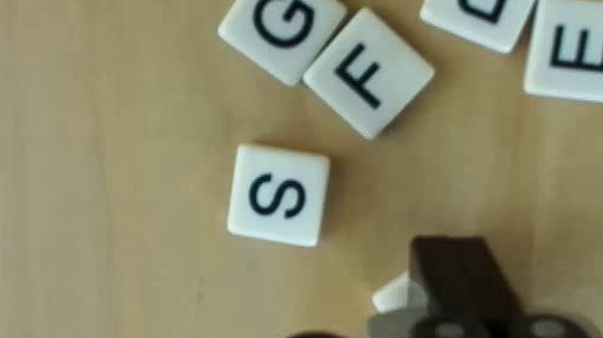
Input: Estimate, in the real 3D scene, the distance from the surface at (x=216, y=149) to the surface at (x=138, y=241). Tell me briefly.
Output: Roughly 2.6 centimeters.
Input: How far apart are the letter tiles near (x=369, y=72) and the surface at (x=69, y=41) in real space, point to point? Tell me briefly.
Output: About 6.1 centimeters, straight-line.
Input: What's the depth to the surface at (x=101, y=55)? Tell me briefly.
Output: I'd estimate 17.5 centimeters.
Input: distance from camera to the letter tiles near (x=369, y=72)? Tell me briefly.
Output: Approximately 16.6 centimeters.
